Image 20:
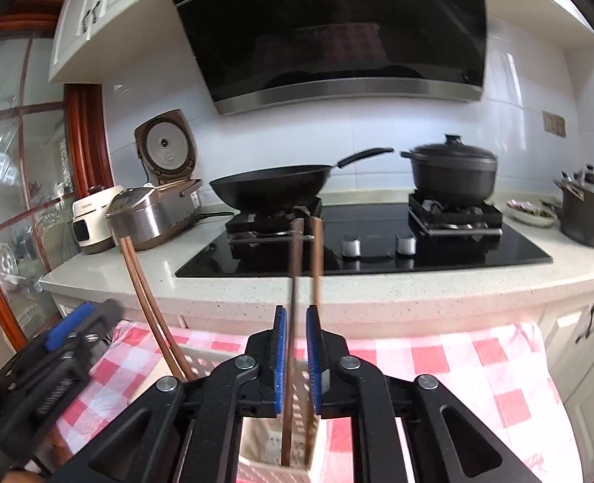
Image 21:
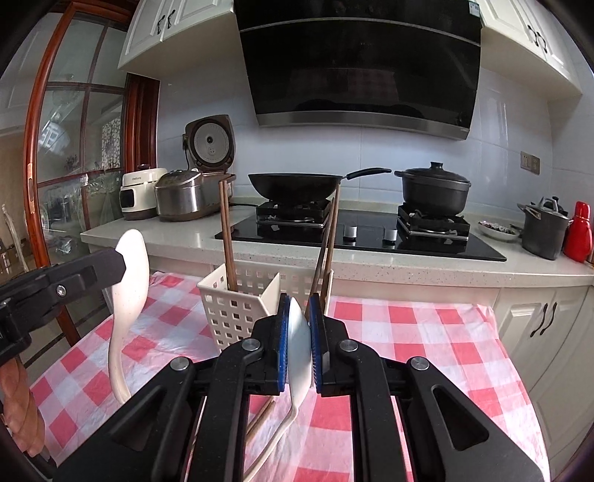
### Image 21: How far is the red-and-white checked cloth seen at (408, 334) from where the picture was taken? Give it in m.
Around 0.359 m.

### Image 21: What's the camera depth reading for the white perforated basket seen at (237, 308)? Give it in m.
Around 0.242 m.

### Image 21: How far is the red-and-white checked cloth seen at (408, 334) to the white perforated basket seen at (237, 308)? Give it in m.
Approximately 0.306 m.

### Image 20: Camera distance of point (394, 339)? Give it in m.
The depth is 0.359 m.

